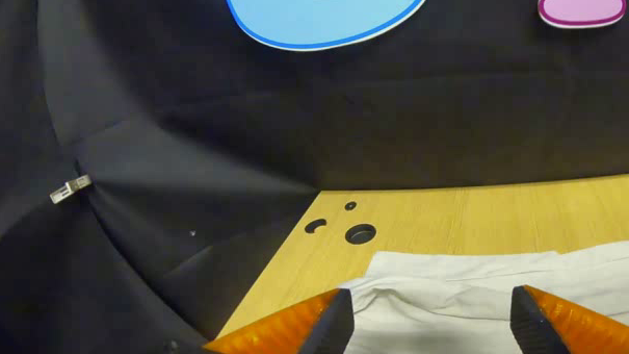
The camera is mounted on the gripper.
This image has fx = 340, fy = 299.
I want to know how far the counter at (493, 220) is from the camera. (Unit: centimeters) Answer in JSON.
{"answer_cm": 46.8}

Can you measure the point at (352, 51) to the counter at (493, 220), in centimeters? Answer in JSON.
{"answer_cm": 36.2}

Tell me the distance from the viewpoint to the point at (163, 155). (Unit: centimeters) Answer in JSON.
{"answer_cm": 66.3}

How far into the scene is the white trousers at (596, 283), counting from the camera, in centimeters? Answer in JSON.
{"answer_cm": 27.6}

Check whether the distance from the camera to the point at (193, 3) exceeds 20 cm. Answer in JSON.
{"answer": true}

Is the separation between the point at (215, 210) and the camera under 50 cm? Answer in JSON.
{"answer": false}

